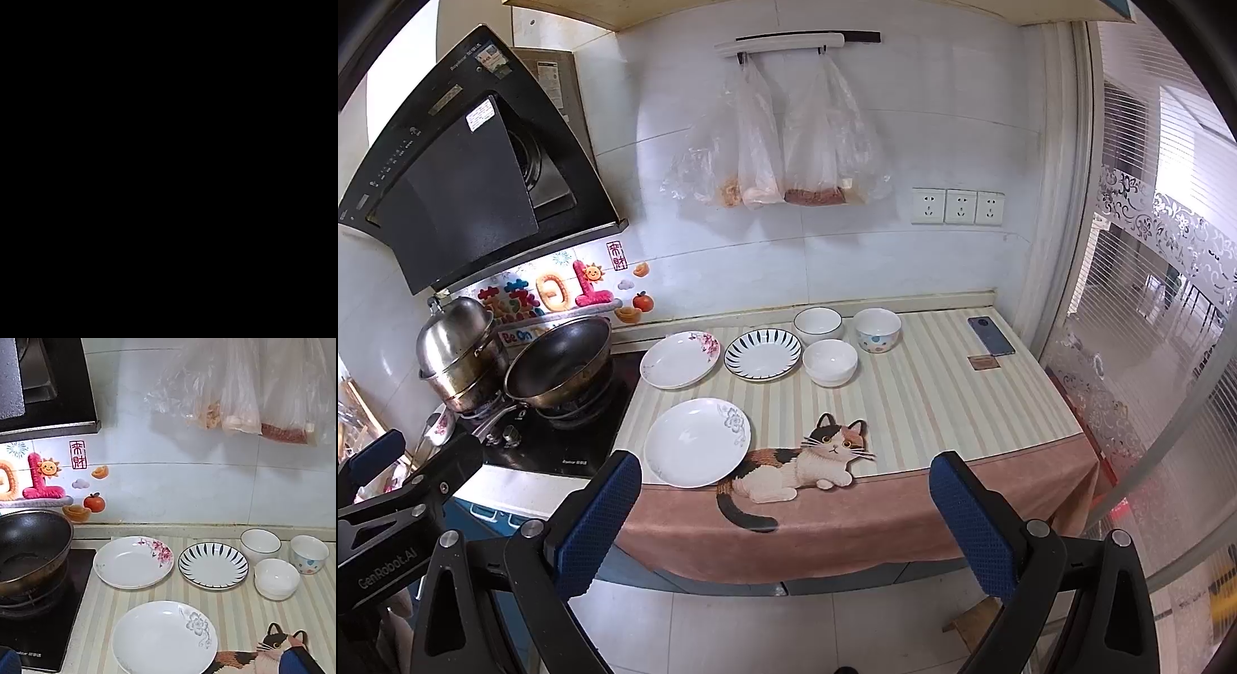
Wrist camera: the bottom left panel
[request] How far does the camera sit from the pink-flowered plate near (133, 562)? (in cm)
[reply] I'd say 83.4 cm.
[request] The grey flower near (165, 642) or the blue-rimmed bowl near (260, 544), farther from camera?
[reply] That's the blue-rimmed bowl.
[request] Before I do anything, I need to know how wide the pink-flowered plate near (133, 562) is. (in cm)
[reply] Just about 20.7 cm.
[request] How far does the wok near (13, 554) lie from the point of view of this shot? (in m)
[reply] Somewhere near 0.755 m.
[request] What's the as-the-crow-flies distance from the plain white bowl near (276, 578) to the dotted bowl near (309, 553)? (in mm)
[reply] Somewhere around 161 mm.
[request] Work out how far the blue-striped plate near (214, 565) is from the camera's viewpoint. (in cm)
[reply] Somewhere near 81.3 cm.
